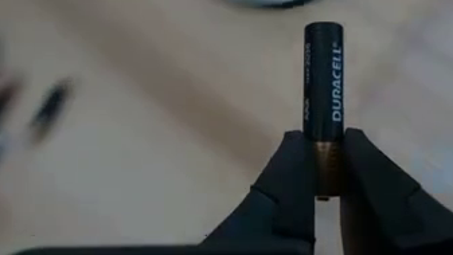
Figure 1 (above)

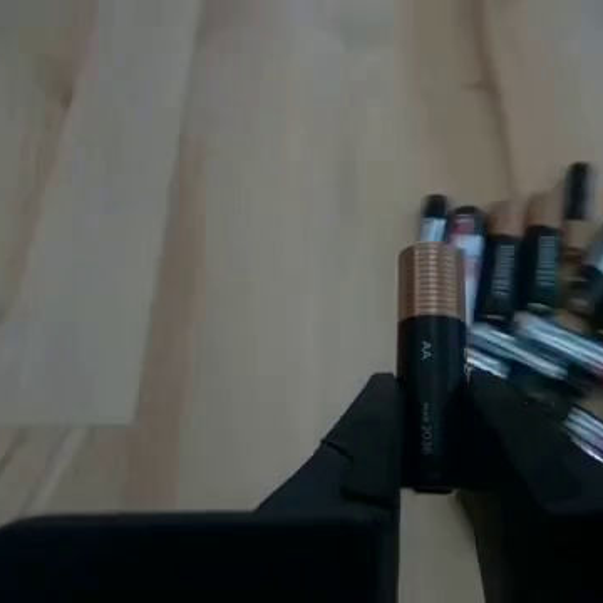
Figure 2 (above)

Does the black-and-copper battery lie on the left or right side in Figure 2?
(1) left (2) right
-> 2
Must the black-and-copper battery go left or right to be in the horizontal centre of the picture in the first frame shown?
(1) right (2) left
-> 2
